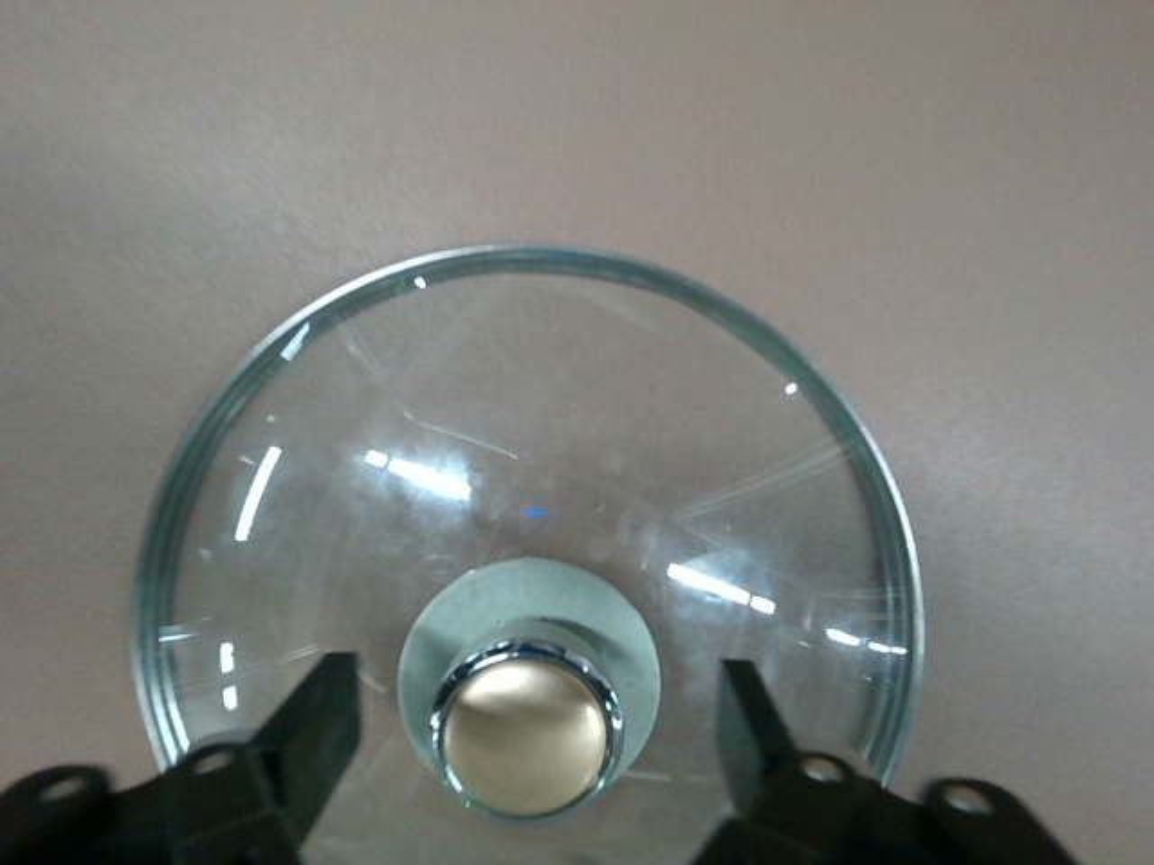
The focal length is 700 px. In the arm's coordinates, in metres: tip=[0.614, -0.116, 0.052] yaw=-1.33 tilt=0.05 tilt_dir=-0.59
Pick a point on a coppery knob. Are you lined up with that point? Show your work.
Coppery knob: pixel (529, 728)
Where the gripper would land: (538, 704)
Gap right in the image: about -0.002 m
Gap up in the image: about -0.005 m
Image right, in the arm's axes = (cos(yaw), sin(yaw)) = (cos(-1.33), sin(-1.33)) = (0.238, -0.971)
Image up, in the arm's axes = (-sin(yaw), cos(yaw)) = (0.971, 0.238)
Move = gap right * image right + gap up * image up = -0.002 * (0.238, -0.971) + (-0.005) * (0.971, 0.238) = (-0.005, 0.001) m
Goal = tip + move = (0.614, -0.116) + (-0.005, 0.001) = (0.609, -0.115) m
Length of the move = sqrt((-0.005)^2 + 0.001^2) = 0.005 m
Lined up (within 0.02 m)? 0.005 < 0.02, so yes
